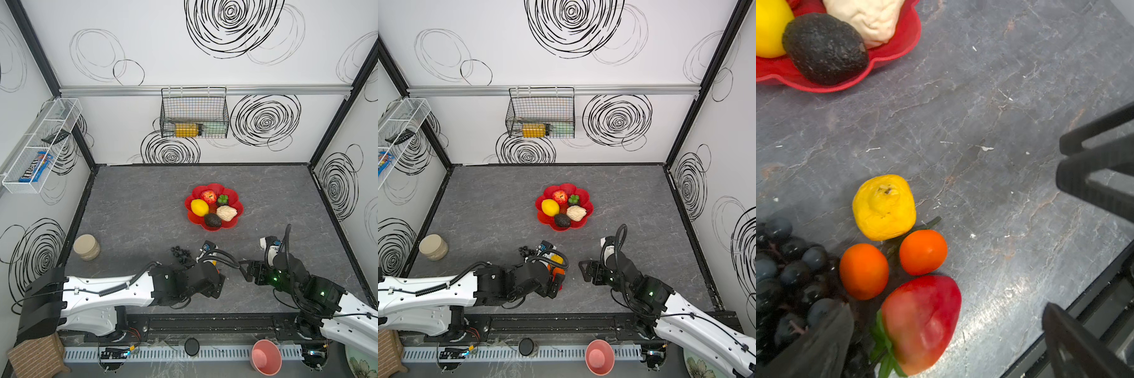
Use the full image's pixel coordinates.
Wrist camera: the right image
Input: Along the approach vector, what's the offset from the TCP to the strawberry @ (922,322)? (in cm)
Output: The strawberry @ (922,322): 3.8 cm.
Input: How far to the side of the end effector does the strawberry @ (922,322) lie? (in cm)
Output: 1.8 cm to the left or so.
